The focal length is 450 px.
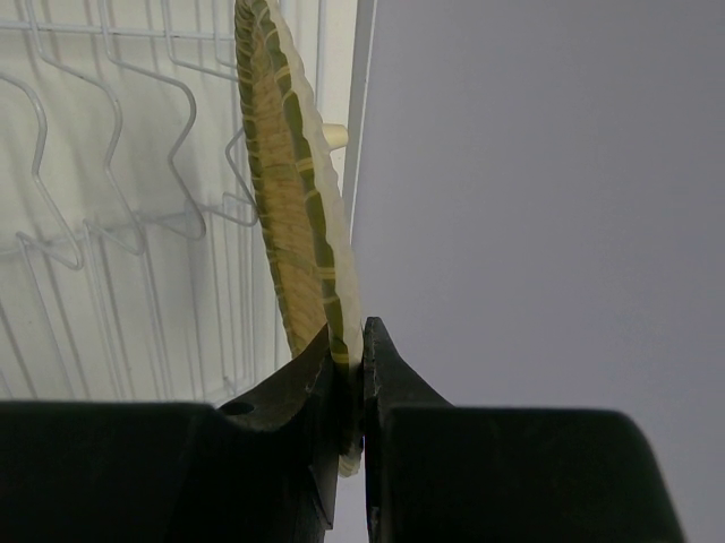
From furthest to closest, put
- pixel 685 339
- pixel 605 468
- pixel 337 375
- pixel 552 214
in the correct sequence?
pixel 552 214 > pixel 685 339 > pixel 337 375 > pixel 605 468

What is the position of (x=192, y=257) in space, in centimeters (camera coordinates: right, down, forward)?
(-13.7, -0.9, 33.8)

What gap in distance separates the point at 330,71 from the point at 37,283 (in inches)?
9.93

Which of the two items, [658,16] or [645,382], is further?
[645,382]

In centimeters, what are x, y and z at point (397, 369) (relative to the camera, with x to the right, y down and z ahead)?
(0.5, 2.2, 9.6)

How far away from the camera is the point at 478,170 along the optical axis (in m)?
0.304

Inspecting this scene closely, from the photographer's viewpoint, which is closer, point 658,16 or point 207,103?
point 658,16

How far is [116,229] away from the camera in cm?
28.9

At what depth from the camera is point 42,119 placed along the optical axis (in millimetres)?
234

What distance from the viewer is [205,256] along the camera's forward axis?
1.135 feet

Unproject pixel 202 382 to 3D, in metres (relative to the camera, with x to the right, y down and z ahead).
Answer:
(-0.154, 0.104, 0.403)

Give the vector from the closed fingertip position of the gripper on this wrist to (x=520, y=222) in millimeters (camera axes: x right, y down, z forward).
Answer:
(103, -49, 142)

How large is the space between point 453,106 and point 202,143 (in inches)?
6.82

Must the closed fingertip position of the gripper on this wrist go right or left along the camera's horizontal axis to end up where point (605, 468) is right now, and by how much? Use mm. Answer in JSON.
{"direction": "right", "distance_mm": 22}

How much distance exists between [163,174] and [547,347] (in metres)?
0.284

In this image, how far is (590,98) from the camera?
239mm

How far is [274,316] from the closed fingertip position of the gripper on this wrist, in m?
0.297

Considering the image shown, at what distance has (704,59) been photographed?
200mm

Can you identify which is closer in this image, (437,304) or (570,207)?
(570,207)

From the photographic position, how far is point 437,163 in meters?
0.327

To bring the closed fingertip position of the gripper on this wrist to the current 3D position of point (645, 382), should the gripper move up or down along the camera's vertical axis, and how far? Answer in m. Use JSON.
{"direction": "down", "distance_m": 0.049}

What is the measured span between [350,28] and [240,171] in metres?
0.142

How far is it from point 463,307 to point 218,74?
24.0 centimetres

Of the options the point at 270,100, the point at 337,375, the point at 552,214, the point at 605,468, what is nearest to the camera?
the point at 605,468

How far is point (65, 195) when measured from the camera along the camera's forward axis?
260mm

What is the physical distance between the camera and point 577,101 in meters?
0.244
